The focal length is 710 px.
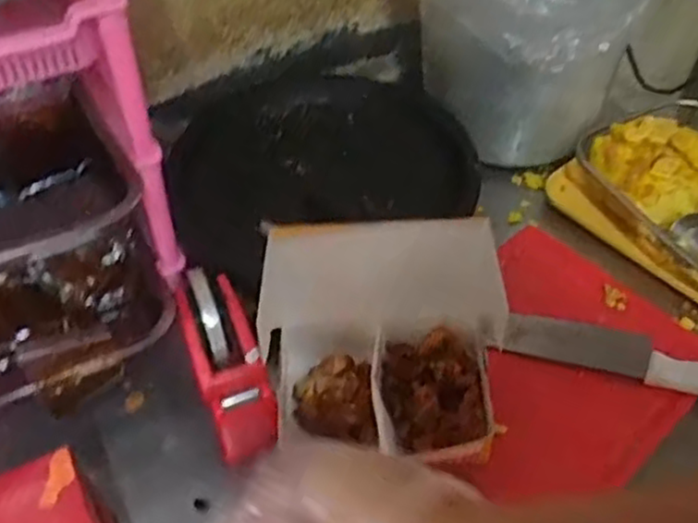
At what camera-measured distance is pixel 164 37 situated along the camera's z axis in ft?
2.505

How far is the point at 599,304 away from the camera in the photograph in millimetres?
703

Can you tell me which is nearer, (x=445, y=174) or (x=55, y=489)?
(x=55, y=489)

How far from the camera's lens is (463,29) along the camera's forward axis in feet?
2.304

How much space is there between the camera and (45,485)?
48.5 centimetres

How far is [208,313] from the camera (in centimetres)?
63.1

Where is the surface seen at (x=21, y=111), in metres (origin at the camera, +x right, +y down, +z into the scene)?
(-0.276, -0.127, 0.617)

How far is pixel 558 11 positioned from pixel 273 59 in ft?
1.145

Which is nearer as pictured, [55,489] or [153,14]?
[55,489]

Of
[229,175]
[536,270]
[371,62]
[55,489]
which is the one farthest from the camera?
[371,62]

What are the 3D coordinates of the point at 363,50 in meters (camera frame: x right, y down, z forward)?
(0.020, -0.276, 0.929)

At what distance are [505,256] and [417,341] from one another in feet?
0.529

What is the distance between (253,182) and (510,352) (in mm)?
345

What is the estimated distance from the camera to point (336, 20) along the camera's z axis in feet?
2.808

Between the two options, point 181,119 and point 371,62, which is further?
point 371,62

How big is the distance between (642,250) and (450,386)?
297mm

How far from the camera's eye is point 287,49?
0.855 m

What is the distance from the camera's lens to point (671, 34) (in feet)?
4.082

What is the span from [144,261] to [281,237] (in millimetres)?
184

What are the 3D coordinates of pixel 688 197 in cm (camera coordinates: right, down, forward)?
(37.4, -7.1, 76.6)

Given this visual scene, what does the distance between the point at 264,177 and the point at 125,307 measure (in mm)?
219

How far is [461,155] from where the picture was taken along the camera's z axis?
0.781 m

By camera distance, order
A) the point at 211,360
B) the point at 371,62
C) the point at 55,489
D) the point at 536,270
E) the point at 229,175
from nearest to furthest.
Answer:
the point at 55,489 < the point at 211,360 < the point at 536,270 < the point at 229,175 < the point at 371,62
